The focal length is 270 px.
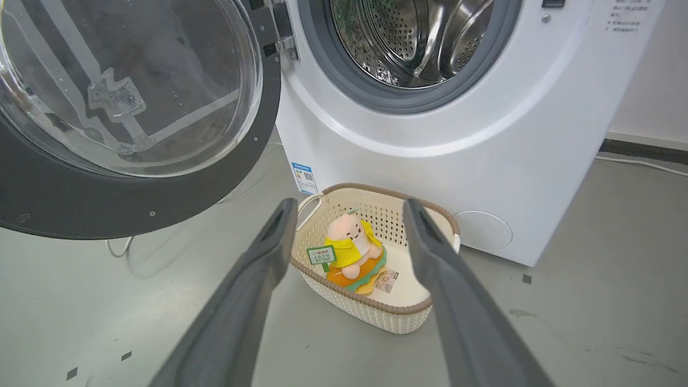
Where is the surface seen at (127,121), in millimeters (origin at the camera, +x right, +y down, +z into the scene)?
(-317, -101, 382)

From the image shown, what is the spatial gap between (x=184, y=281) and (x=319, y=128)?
0.517 metres

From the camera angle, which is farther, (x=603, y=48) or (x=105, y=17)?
(x=105, y=17)

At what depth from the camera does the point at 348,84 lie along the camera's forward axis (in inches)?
19.96

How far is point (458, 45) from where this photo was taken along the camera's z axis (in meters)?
0.677

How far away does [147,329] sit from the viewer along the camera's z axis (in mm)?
575

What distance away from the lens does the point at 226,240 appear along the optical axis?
0.749m

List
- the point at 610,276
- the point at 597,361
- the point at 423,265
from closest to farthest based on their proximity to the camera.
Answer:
the point at 423,265 < the point at 597,361 < the point at 610,276

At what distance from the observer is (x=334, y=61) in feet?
1.643

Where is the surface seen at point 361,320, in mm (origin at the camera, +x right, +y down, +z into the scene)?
(40, 260, 520)

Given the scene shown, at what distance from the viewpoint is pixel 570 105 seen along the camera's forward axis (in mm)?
319

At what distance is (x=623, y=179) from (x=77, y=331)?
1449 millimetres

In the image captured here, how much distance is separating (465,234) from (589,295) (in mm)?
255

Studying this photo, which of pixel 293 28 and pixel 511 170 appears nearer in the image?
pixel 511 170

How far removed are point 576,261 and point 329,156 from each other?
1.917 feet

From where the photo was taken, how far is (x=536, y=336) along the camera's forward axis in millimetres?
451

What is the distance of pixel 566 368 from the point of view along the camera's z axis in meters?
0.407

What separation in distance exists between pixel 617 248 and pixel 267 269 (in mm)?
781

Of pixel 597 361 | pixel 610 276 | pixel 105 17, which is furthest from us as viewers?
pixel 610 276

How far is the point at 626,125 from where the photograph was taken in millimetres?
701

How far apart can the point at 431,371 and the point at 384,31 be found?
0.768 meters

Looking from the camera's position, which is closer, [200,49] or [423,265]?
[423,265]

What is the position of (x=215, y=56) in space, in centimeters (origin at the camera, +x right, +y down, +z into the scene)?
(-20.7, -22.0, 42.9)
